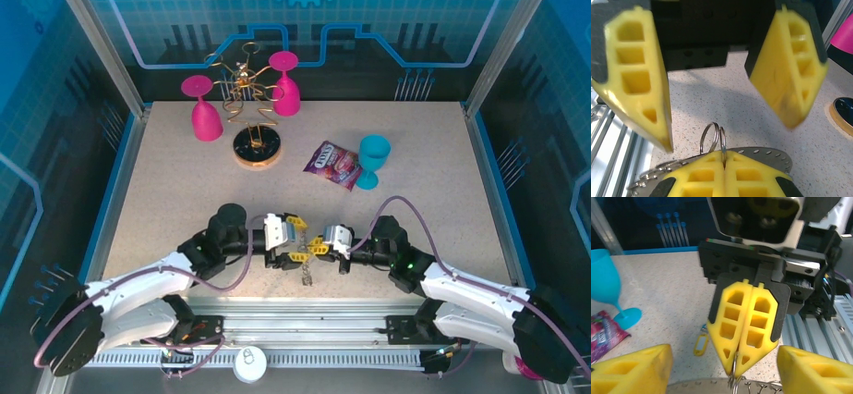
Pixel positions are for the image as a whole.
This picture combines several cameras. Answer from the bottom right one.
To line up with the aluminium rail @ x=820, y=340, the gripper must shift right.
Laterally, the key @ x=700, y=343 lies away from the gripper tips by five centimetres left.
The approach-axis offset between the TCP and the key @ x=700, y=343 is seventeen centimetres.
Laterally, the blue goblet @ x=605, y=285 lies away from the gripper tips by twenty-three centimetres left.
